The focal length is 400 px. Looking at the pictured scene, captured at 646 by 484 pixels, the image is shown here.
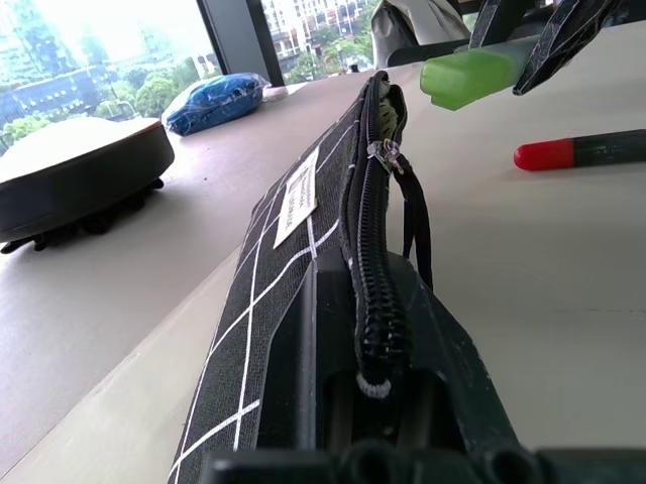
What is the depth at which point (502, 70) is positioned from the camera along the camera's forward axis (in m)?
0.16

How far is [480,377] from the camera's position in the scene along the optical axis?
0.06 meters

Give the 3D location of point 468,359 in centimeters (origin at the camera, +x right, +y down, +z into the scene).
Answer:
(2.4, 1.8, 6.5)

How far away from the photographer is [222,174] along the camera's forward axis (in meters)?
0.42

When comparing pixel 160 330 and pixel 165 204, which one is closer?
pixel 160 330

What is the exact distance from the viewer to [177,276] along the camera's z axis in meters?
0.27

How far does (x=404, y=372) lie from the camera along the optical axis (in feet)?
0.20

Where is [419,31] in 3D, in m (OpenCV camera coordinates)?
(0.234, -0.521, 0.948)

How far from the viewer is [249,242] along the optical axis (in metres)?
0.19

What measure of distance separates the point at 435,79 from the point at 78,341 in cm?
23.8

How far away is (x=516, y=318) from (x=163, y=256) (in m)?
0.24

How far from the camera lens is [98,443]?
169 mm

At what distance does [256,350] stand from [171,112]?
60.9 cm

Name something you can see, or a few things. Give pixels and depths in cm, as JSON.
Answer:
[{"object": "black zipper", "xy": [370, 264], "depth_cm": 7.3}]

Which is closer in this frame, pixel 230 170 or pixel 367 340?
pixel 367 340

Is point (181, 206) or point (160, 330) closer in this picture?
point (160, 330)

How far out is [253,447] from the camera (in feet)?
0.20
